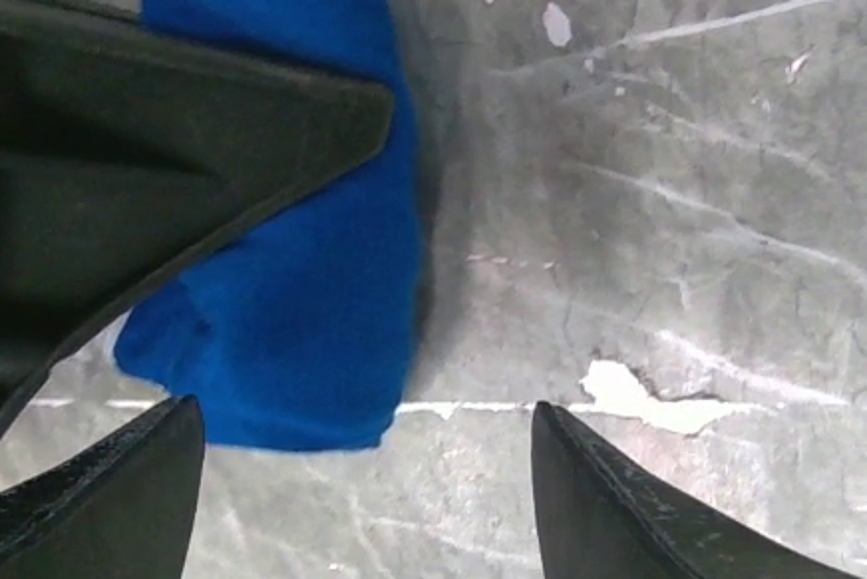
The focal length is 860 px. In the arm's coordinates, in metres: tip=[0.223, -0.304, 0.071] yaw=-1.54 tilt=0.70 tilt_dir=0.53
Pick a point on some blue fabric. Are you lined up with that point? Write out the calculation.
Blue fabric: at (275, 333)
Going straight down, the gripper lands at: (471, 327)
Offset right in the picture ≈ -0.029 m
Offset up in the picture ≈ 0.006 m
Picture right, in the arm's axes = (cos(yaw), sin(yaw)) = (cos(-1.54), sin(-1.54)) = (0.031, -1.000)
Picture up, in the arm's axes = (-sin(yaw), cos(yaw)) = (1.000, 0.031)
Move = offset right × picture right + offset up × picture up = -0.029 × (0.031, -1.000) + 0.006 × (1.000, 0.031) = (0.005, 0.029) m
Goal = tip + move = (0.223, -0.304) + (0.005, 0.029) = (0.228, -0.275) m
Length of the move = √(0.005² + 0.029²) = 0.029 m
Lined up (within 0.02 m)? 0.029 ≥ 0.02, so no
